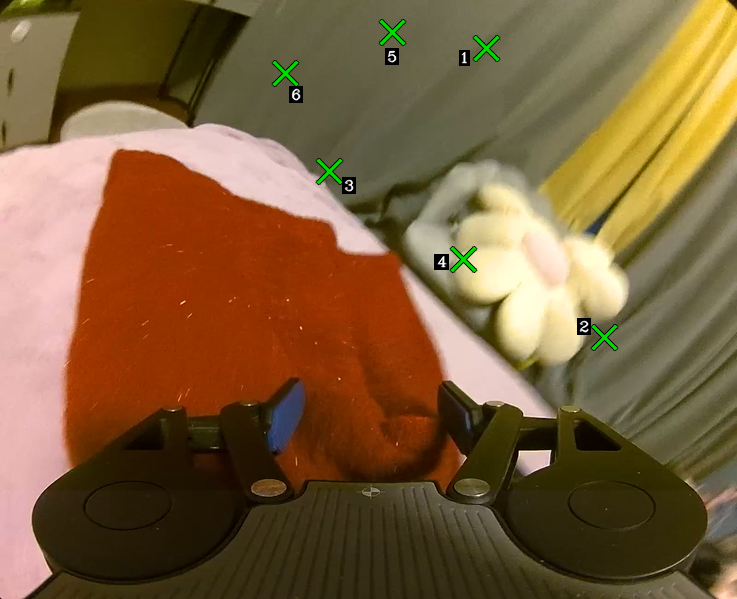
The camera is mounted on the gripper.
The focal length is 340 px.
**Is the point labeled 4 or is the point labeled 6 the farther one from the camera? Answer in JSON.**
{"value": "point labeled 6"}

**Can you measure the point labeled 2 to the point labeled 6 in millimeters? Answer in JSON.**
{"value_mm": 1560}

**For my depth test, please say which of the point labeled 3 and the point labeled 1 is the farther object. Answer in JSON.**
{"value": "point labeled 3"}

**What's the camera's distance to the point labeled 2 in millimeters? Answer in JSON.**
{"value_mm": 1088}

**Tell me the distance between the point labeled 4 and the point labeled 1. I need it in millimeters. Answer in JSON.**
{"value_mm": 710}

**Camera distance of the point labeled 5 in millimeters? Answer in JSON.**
{"value_mm": 885}

